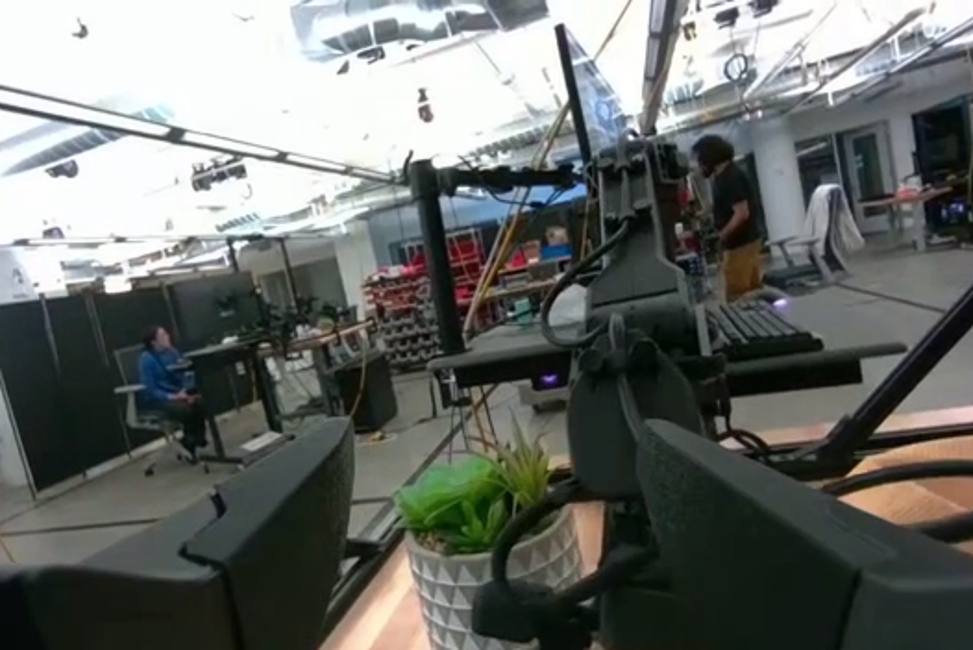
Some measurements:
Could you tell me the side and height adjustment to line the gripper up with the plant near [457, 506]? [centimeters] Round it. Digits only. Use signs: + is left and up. (+0, -23)
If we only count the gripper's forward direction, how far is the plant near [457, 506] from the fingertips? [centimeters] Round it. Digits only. 30
